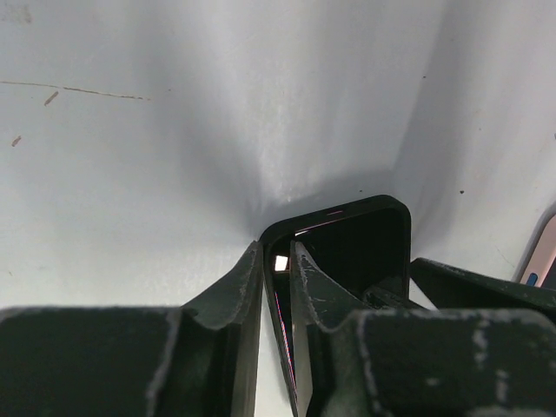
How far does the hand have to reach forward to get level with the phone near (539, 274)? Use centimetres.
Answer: 2.2 centimetres
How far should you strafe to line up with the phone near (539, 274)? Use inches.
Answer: 6.5 inches right
